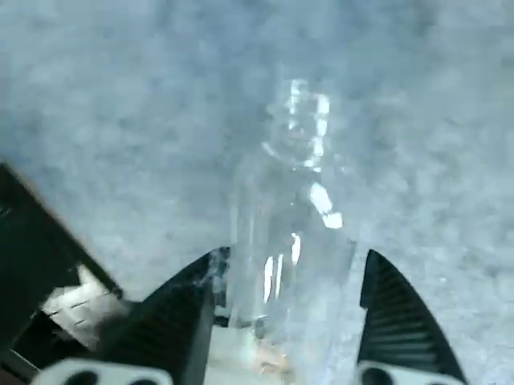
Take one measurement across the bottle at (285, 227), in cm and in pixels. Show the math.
True span ~ 4.4 cm
Opposite edges: (231, 225), (349, 231)
Span in pixels = sqrt((349 - 231)**2 + (231 - 225)**2) = 118 px
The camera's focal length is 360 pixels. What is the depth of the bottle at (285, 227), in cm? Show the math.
Distance = focal length * true span / span in pixels = 360 * 4.4 / 118 = 13.4 cm
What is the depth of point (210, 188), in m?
0.135
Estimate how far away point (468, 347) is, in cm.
17.1
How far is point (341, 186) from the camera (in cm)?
12.8
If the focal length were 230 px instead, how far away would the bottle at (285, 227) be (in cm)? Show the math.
Distance = focal length * true span / span in pixels = 230 * 4.4 / 118 = 8.6 cm
